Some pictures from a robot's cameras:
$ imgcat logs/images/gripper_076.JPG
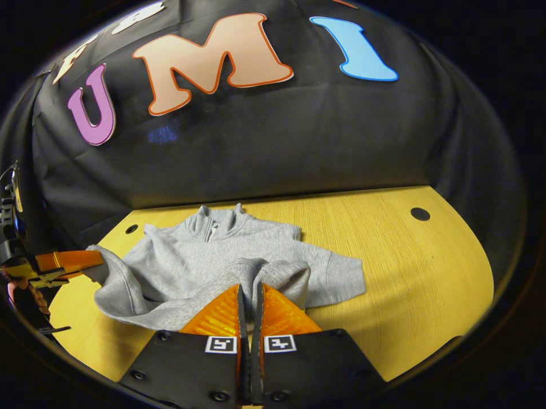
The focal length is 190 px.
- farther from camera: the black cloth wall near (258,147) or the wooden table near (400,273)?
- the black cloth wall
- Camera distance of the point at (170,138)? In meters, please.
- 0.382 m
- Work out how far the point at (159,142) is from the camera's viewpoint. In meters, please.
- 0.384 m
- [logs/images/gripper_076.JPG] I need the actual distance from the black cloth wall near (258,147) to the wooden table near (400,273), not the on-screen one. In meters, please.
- 0.409 m
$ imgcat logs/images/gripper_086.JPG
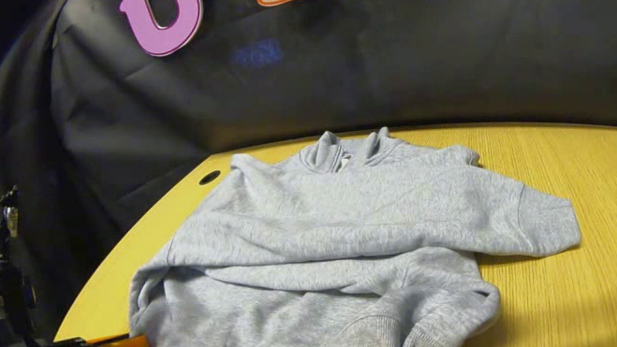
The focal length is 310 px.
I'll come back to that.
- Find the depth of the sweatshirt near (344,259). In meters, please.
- 0.246 m
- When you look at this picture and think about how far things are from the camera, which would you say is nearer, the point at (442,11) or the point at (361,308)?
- the point at (361,308)
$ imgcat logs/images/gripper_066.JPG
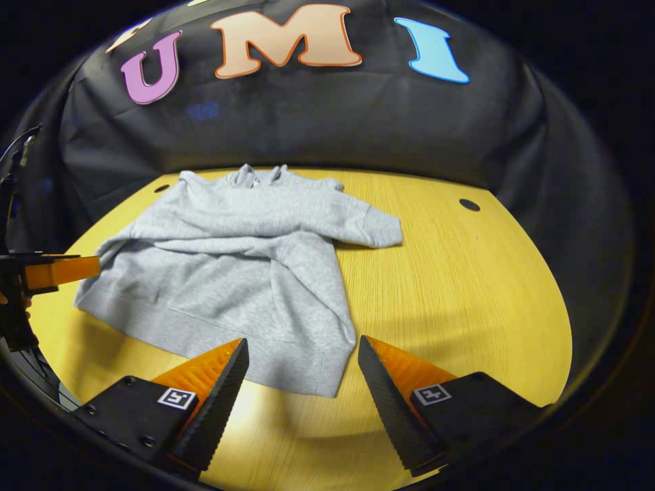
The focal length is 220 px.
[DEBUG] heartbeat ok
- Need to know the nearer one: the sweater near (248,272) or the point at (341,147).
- the sweater near (248,272)
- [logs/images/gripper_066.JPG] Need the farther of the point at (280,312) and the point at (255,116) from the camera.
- the point at (255,116)
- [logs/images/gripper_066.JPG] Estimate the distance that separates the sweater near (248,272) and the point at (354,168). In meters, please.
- 0.423 m
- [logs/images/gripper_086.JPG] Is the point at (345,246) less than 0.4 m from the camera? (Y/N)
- Y
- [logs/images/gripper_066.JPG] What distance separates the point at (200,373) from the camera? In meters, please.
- 0.082 m
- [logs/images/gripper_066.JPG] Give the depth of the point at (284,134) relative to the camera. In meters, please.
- 0.476 m
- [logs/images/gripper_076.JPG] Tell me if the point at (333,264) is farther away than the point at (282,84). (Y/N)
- N
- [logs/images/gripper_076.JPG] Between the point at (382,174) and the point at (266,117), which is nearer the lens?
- the point at (266,117)
